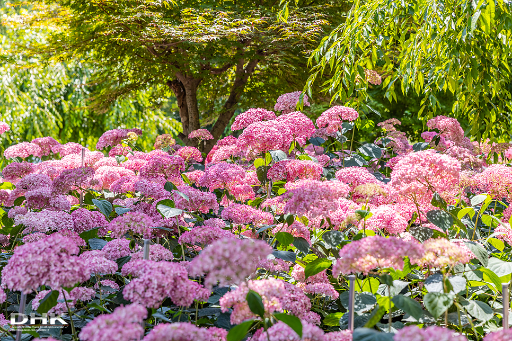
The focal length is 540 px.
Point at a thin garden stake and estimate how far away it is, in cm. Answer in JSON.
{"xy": [351, 301], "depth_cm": 131.6}
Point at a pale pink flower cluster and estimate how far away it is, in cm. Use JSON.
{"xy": [376, 254], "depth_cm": 129.9}
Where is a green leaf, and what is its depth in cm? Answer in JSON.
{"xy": [438, 303], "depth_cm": 128.2}
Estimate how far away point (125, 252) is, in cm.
163.4
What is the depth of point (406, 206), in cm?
179.4
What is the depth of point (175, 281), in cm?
128.5
